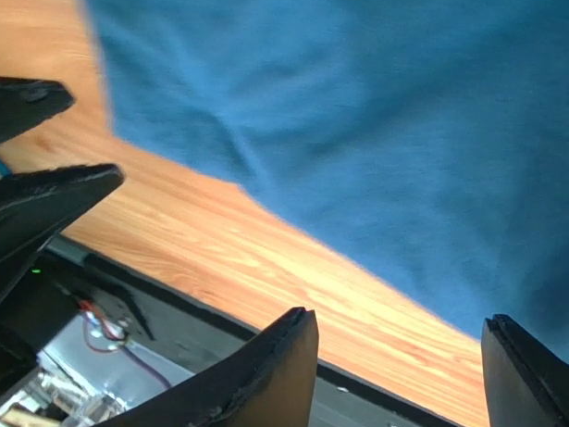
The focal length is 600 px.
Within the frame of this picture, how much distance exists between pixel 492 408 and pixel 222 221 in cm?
22.5

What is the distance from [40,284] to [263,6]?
437mm

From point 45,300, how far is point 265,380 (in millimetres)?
498

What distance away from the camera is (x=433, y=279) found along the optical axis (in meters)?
0.199

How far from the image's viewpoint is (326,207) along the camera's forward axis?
0.217 m

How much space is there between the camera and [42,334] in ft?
1.797

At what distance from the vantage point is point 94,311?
0.580 meters

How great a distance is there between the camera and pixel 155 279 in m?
0.473

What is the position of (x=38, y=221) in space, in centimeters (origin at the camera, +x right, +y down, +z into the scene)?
(-7.3, 0.3, 19.8)

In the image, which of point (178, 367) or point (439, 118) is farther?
point (178, 367)

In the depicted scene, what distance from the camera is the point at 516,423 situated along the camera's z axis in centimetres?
9.3

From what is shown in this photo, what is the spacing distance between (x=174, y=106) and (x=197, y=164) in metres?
0.026

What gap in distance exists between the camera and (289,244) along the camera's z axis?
0.988 ft

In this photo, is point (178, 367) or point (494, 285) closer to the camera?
point (494, 285)

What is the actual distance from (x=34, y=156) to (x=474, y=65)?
1.125ft

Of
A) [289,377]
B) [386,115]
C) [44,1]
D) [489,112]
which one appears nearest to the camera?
[289,377]

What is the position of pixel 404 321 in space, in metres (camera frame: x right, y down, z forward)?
(0.059, 0.053, 0.285)

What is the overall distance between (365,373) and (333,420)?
105 millimetres

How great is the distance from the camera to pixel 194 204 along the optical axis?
332 millimetres

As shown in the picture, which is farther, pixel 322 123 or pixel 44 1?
pixel 44 1

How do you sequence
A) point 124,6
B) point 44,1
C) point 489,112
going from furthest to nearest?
point 44,1 > point 124,6 > point 489,112

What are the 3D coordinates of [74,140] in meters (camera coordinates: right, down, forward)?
(-0.115, -0.040, 0.367)

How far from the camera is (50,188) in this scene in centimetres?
18.8
